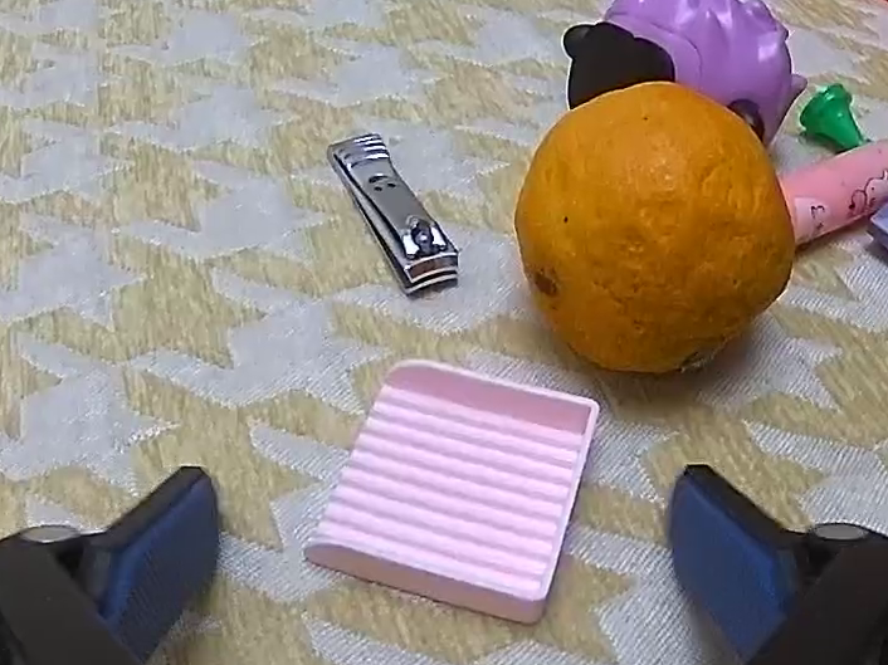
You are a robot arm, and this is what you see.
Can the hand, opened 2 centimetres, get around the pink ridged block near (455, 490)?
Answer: No.
